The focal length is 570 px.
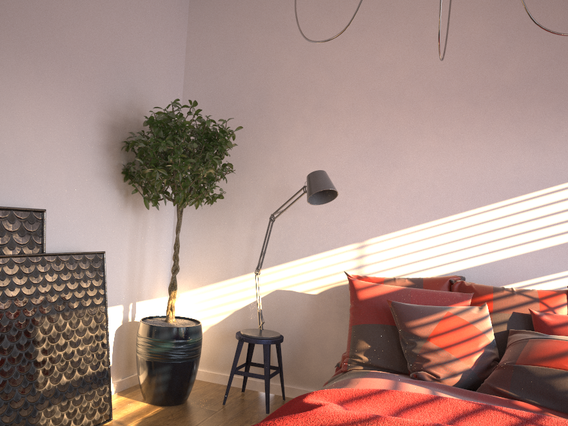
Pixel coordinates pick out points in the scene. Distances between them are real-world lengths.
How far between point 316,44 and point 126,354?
2580mm

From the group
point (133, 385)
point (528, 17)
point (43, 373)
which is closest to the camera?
point (43, 373)

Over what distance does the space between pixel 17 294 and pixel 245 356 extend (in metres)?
1.92

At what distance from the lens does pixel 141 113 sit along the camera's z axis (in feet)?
13.1

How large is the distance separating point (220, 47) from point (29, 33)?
5.45 feet

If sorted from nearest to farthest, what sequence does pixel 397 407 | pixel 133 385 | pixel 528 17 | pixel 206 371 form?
pixel 397 407 < pixel 528 17 < pixel 133 385 < pixel 206 371

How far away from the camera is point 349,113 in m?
4.06

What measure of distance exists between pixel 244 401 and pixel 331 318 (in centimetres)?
85

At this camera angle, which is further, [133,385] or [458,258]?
[133,385]

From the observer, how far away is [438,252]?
382 centimetres

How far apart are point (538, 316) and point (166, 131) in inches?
94.6

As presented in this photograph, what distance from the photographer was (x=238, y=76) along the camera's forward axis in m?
4.35

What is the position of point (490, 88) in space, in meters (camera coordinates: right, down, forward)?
(1.33, -0.80, 3.76)

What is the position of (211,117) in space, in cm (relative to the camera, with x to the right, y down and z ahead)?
(-55, -72, 441)

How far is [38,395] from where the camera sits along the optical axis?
9.29ft

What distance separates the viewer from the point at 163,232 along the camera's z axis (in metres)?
4.35

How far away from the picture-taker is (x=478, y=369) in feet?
9.48

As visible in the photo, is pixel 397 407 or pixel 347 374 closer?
pixel 397 407

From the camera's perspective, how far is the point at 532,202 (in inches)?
143

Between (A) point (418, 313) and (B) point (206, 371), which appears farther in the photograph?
(B) point (206, 371)

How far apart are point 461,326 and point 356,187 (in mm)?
1311

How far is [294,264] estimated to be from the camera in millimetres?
4142

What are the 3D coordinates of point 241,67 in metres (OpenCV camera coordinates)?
(-0.32, -1.07, 4.34)
